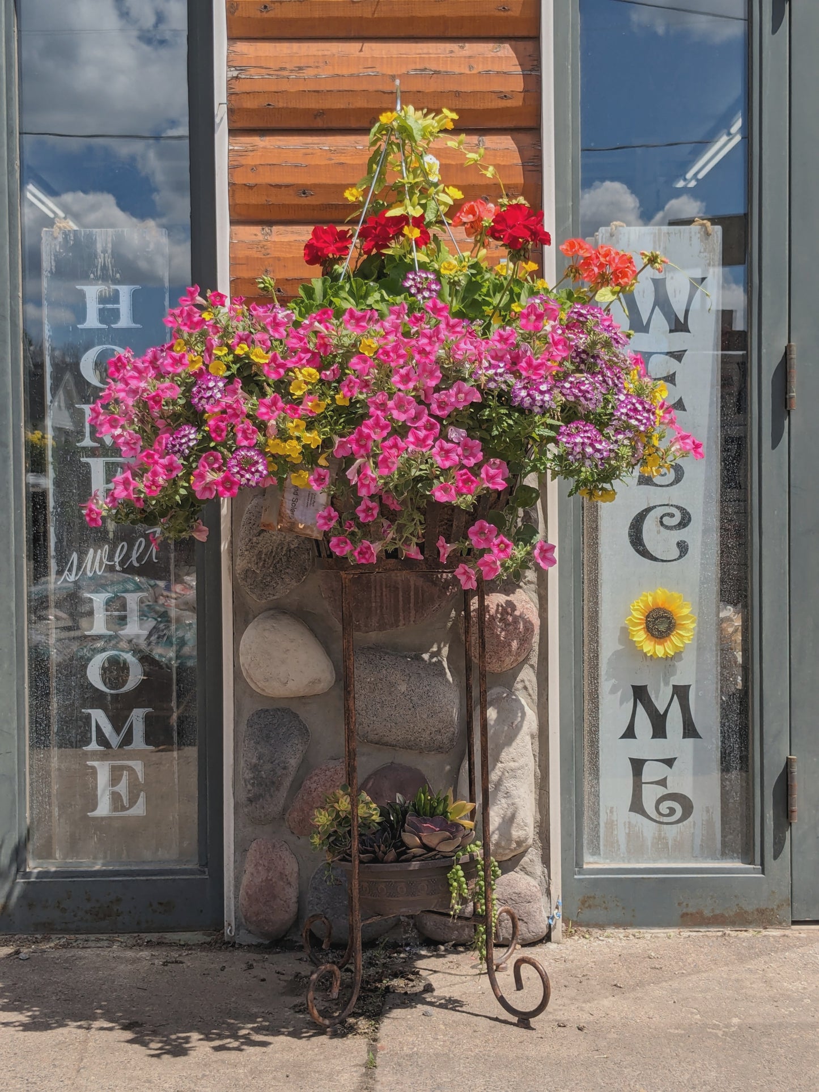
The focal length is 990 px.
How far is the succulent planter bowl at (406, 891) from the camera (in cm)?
248.6
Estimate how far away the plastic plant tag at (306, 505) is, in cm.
252.6
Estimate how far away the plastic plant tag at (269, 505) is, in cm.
261.9
